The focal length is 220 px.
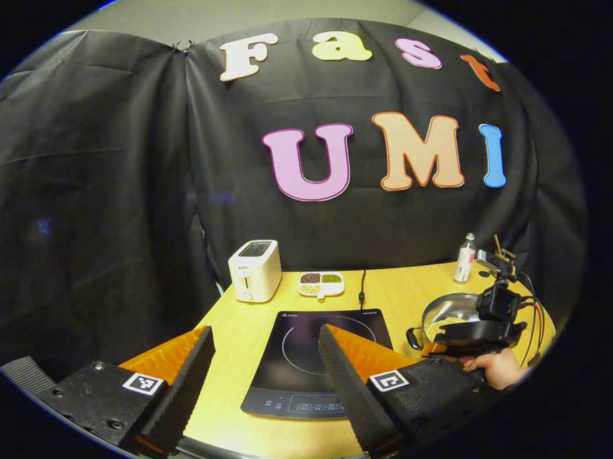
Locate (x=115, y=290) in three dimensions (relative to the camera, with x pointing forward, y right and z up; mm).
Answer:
(423, -536, -202)

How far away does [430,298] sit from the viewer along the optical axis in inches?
22.83

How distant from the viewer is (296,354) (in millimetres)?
376

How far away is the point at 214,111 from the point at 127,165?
17.36 inches

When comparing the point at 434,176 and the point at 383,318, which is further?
the point at 434,176

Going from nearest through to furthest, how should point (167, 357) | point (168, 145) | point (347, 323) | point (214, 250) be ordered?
point (167, 357), point (347, 323), point (168, 145), point (214, 250)

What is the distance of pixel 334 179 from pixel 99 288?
833mm

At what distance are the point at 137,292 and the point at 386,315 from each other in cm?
75.5

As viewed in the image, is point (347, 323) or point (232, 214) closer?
point (347, 323)

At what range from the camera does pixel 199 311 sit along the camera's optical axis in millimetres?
824

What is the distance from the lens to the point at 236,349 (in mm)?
422

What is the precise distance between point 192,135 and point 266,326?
859 mm

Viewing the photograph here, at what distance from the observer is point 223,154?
2.468ft

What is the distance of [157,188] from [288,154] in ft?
1.573

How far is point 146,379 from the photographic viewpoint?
0.166ft

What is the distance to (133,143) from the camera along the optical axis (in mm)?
469

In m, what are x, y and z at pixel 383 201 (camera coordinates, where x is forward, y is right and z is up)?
(0.727, 0.274, 0.109)

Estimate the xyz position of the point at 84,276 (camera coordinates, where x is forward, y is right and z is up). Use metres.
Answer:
(0.326, -0.561, -0.140)

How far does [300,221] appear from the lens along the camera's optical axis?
2.595ft

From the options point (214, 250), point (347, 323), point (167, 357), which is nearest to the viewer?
point (167, 357)

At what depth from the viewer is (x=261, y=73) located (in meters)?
0.628

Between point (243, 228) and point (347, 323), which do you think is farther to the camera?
point (243, 228)

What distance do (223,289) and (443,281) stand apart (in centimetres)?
94.9
